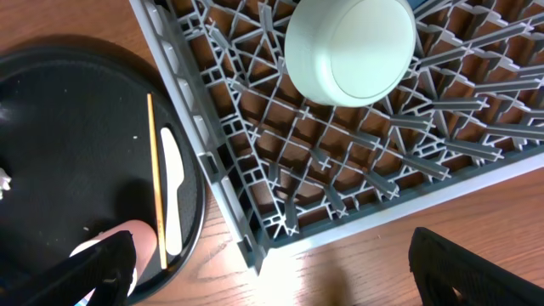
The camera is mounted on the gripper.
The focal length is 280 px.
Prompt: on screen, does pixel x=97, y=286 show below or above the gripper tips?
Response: below

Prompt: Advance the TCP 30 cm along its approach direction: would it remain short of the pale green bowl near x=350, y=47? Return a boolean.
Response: false

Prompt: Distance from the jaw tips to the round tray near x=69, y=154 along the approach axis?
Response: 25.9 cm

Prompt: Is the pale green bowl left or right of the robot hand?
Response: right

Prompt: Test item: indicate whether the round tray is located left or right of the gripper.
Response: left

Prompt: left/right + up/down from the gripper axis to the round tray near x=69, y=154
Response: 27.1 cm left and 8.5 cm down

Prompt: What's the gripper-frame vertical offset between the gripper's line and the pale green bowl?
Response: 5.6 cm up

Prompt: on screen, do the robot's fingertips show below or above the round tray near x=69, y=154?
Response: below

